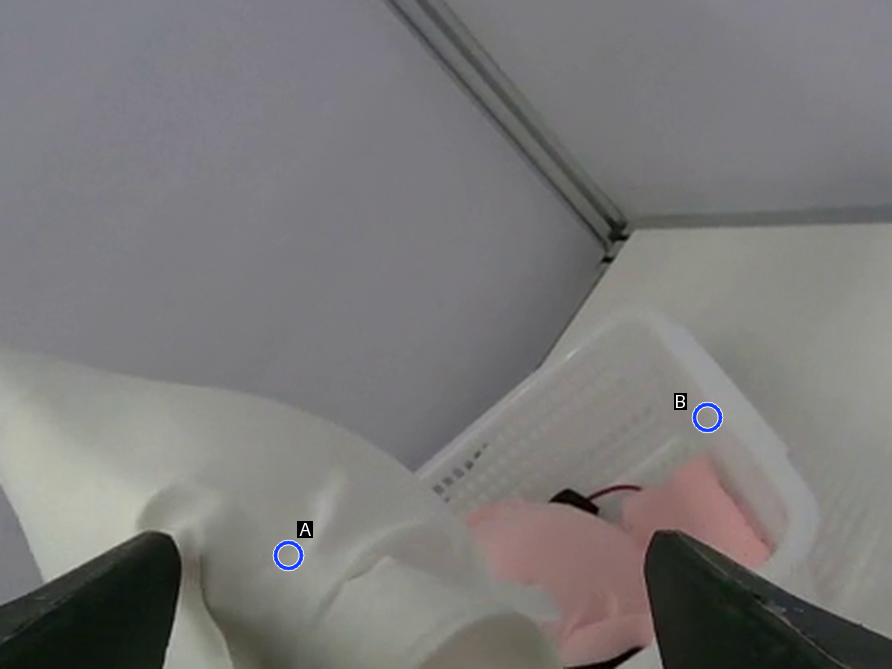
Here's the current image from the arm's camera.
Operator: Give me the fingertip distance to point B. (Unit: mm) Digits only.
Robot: 385
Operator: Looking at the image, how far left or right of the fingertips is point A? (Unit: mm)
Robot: 22 left
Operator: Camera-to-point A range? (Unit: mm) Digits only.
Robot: 146
